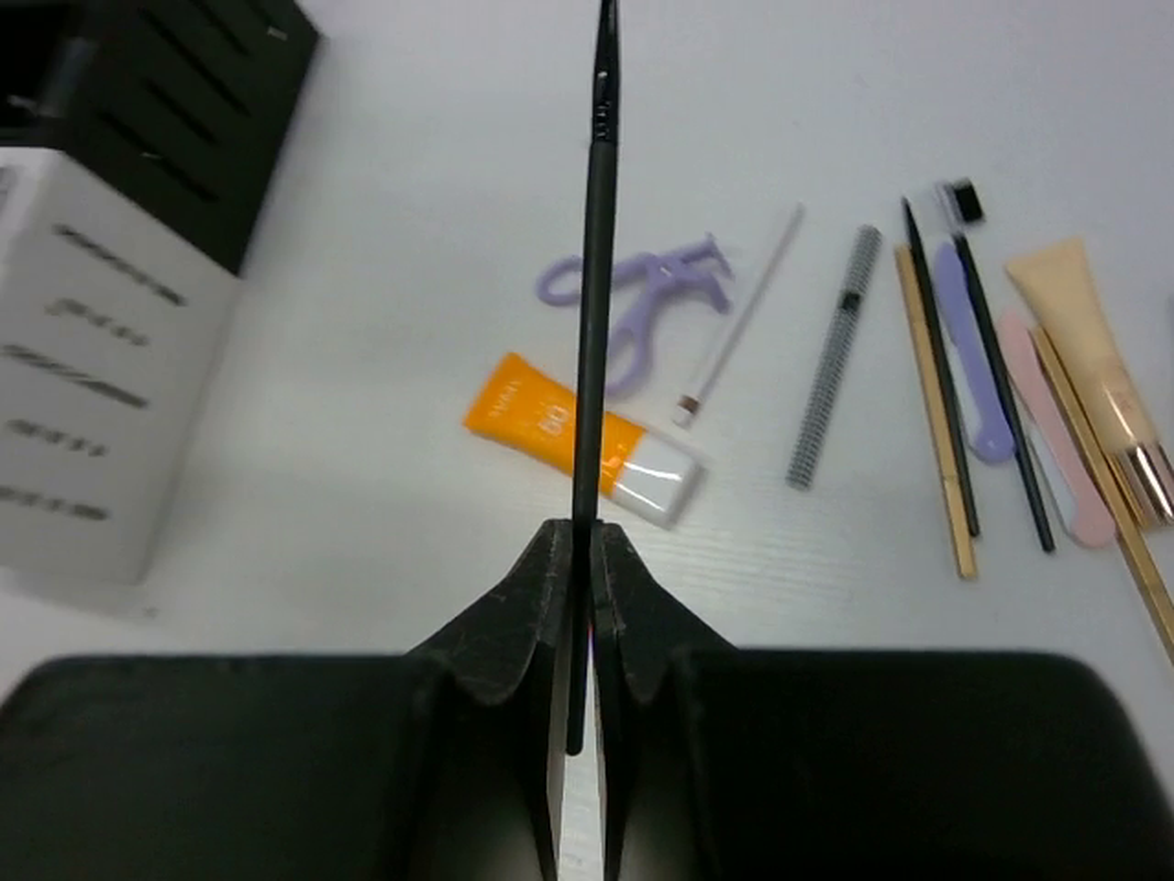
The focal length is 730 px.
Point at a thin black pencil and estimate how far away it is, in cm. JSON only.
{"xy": [910, 224], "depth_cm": 33.5}
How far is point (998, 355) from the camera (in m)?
0.307
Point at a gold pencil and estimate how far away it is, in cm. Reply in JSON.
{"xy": [930, 384], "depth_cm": 31.0}
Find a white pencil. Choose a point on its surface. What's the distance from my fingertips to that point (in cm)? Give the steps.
Where the fingertips would meet: at (580, 539), depth ≈ 14.9 cm
White pencil: at (753, 285), depth ≈ 35.0 cm
Forward = object depth − fingertip depth = 35.0 − 14.9 = 20.1 cm
Right of the fingertips ≈ 8.3 cm
Down from the fingertips ≈ -9.4 cm
Total distance = √(forward² + right² + down²) = √(20.1² + 8.3² + (-9.4)²) = 23.7 cm
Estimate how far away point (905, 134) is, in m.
0.352
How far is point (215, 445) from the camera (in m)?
0.414
